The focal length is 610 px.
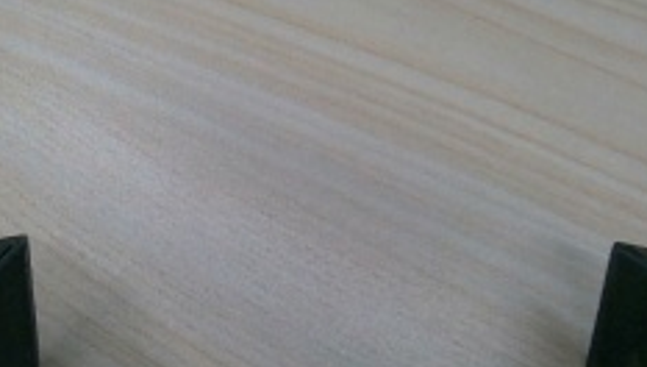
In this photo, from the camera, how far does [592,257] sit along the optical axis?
0.393ft

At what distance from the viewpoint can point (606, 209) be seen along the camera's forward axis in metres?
0.125

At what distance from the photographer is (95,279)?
10.6 cm

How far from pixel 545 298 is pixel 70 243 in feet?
0.291

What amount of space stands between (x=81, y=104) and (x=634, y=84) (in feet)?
0.392

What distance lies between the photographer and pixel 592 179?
0.128 m

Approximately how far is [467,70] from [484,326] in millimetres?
57

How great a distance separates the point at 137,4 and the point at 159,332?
78 mm

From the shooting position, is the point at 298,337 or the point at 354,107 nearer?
the point at 298,337

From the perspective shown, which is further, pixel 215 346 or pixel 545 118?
pixel 545 118

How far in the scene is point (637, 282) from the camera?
3.25 inches

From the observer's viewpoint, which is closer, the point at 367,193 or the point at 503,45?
the point at 367,193

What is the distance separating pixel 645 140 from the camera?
134 mm

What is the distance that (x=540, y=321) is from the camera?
0.369ft

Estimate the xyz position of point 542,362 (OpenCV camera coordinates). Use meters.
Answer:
(0.038, 0.031, 0.109)

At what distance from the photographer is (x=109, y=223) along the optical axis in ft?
0.367

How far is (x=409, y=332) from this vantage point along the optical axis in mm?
108

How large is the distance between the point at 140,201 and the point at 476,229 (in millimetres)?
65

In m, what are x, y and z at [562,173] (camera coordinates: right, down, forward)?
(0.047, -0.002, 0.128)

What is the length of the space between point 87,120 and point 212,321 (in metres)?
0.051

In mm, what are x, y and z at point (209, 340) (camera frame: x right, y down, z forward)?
(-20, 28, 103)
